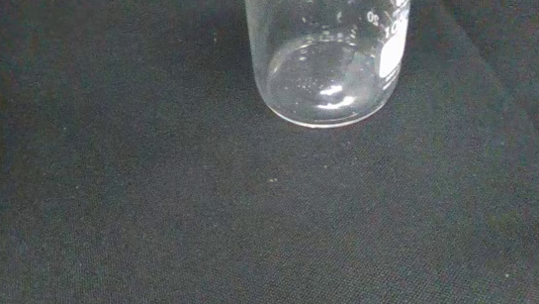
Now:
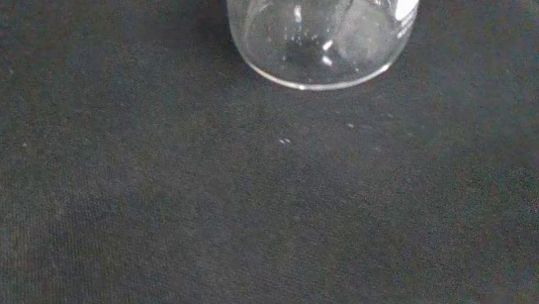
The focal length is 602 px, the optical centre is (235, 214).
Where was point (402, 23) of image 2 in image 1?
[385, 79]
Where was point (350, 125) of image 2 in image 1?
[345, 159]
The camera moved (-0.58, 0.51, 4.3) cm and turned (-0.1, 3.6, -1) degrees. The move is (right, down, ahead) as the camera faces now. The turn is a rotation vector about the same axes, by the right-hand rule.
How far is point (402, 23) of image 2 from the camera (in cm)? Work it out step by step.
Match in image 1: (385, 79)
Lens distortion: small
Corrected for the turn = (385, 79) rotated by (0.1, -3.6, 1) degrees = (348, 82)
Disparity in y = 82 - 23 = 59 px
Pixels from centre = 82 - 214 = -132 px
Depth = (focal length * move down - pixels from centre * move ahead) / disparity = (602 * 0.51 - (-132) * 4.3) / 59 = (307.02 - (-567.6)) / 59 = 874.62 / 59 = 14.8 cm
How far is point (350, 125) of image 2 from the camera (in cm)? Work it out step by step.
Match in image 1: (345, 159)
Lens distortion: small
Corrected for the turn = (345, 159) rotated by (0.1, -3.6, 1) degrees = (307, 160)
Disparity in x = 307 - 350 = -43 px
Pixels from centre = 307 - 235 = 72 px
Depth = (focal length * move right - pixels from centre * move ahead) / disparity = (602 * (-0.58) - 72 * 4.3) / (-43) = (-349.16 - 309.6) / (-43) = -658.76 / (-43) = 15.3 cm
